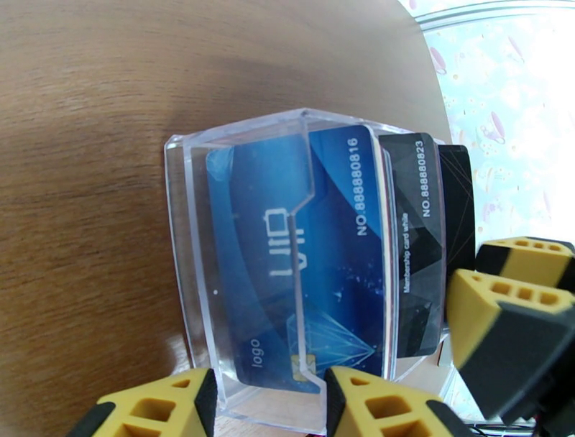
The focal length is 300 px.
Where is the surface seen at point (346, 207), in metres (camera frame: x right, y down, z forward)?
(0.018, -0.005, 0.076)

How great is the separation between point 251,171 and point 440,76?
58.9 cm

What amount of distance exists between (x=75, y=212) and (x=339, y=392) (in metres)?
0.089

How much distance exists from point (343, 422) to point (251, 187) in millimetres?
69

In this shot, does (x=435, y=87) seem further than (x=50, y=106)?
Yes

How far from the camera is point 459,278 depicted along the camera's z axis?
10.6cm

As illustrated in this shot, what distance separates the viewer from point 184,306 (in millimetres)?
98

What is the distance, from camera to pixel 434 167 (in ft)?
0.284

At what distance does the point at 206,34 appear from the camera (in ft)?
0.340

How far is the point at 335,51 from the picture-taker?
174 millimetres

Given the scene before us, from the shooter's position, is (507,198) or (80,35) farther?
(507,198)

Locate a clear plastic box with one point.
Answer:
(183, 237)

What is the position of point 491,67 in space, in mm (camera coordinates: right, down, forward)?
(424, -308, 396)

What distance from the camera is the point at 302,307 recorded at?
0.081m

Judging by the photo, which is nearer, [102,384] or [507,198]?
[102,384]

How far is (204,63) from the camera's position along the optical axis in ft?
0.341

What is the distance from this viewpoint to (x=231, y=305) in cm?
9.4

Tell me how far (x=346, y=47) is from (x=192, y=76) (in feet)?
0.461
